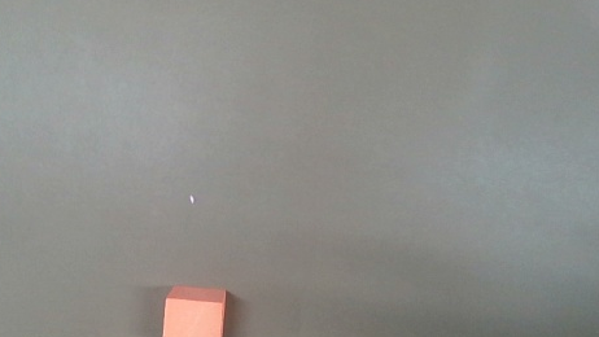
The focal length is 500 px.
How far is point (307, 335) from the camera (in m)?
0.598
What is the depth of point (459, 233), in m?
0.587
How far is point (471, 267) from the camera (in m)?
0.588
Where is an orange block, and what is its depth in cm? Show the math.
Pixel: (193, 316)
Edges: (165, 318), (223, 323)
Apparent size = sqrt((223 - 165)^2 + (323 - 318)^2) = 58 px
Real size ≈ 6.3 cm
Distance = focal length * real size / apparent size = 500 * 6.3 / 58 = 54.3 cm
